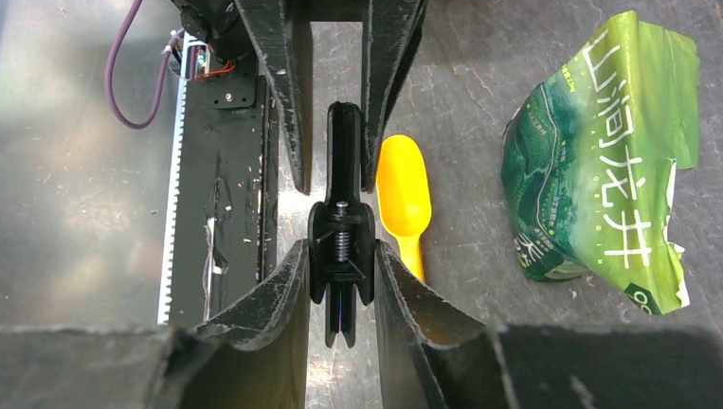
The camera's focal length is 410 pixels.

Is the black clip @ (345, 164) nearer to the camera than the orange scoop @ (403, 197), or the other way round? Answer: black clip
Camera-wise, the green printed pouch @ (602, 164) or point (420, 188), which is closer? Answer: green printed pouch @ (602, 164)
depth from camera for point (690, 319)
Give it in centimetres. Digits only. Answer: 46.1
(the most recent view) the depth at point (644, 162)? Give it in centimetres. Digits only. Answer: 30.7
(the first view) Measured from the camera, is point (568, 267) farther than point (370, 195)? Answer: No.
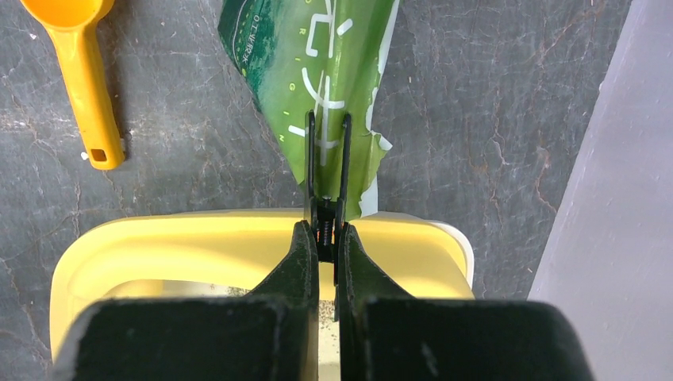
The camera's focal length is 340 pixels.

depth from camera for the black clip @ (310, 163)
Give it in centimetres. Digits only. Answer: 14.7
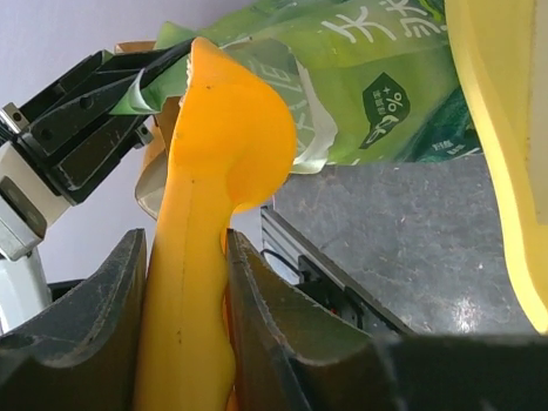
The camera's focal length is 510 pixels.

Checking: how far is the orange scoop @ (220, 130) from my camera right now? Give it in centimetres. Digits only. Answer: 17.5
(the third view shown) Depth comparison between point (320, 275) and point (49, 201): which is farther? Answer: point (320, 275)
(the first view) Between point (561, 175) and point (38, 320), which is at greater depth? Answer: point (38, 320)
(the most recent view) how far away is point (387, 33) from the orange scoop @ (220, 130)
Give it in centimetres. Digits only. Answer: 13.1
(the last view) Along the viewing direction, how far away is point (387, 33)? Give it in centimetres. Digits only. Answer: 26.3
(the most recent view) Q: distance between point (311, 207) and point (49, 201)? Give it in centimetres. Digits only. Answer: 55.1
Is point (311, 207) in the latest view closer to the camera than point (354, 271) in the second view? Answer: No.
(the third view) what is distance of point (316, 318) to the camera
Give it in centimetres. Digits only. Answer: 8.6
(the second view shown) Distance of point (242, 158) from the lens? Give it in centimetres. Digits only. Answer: 33.9
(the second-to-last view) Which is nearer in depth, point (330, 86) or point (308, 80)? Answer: point (330, 86)
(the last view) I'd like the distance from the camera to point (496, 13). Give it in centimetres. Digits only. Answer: 25.6
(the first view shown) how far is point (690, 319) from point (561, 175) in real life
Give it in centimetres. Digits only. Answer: 25.5
